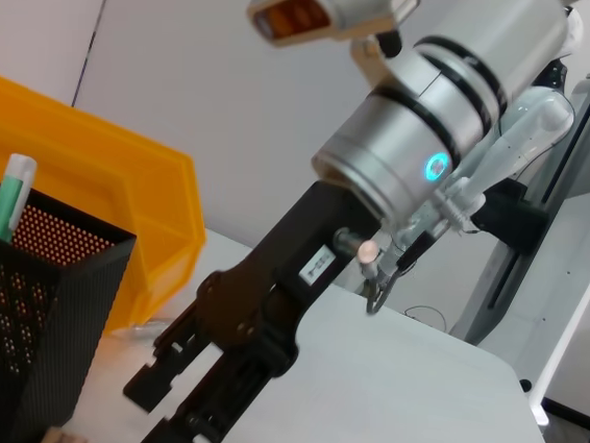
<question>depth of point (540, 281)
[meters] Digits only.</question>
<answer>1.918</answer>
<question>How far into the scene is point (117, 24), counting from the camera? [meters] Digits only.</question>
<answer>0.764</answer>
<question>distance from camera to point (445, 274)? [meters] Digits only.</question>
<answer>2.325</answer>
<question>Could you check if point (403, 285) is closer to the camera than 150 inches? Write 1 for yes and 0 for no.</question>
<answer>1</answer>
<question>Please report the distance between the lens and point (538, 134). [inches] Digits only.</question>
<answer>69.2</answer>
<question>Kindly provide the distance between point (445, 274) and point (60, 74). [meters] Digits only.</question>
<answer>1.826</answer>
